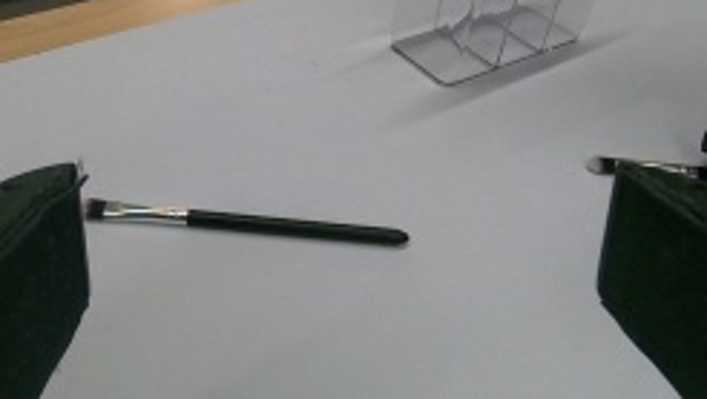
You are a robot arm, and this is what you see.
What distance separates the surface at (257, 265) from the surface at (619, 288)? ~198 mm
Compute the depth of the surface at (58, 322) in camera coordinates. ~80 mm
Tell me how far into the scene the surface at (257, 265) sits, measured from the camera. ~277 mm
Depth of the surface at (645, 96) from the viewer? ~403 mm
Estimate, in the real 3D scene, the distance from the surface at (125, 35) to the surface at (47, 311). ~369 mm
